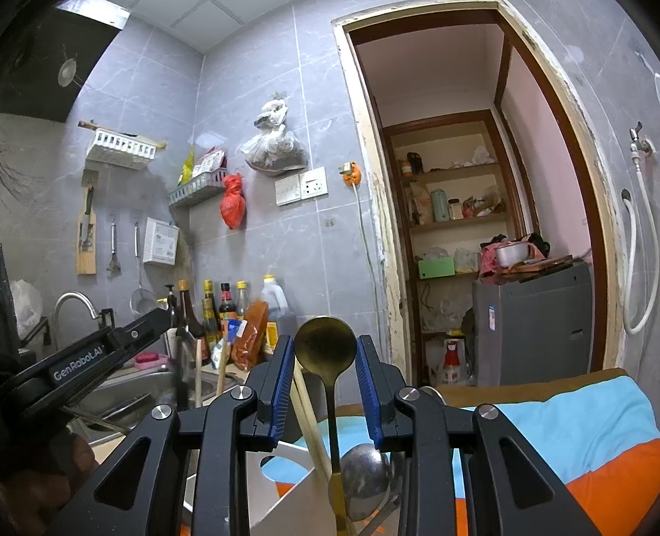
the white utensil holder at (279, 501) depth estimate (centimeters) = 10
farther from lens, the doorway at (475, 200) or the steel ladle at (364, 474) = doorway
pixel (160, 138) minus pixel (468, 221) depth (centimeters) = -88
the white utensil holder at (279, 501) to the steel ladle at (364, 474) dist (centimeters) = 5
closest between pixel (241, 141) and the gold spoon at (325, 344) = gold spoon at (325, 344)
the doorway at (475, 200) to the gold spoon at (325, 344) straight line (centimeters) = 203
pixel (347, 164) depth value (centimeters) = 70
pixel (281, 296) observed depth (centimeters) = 73
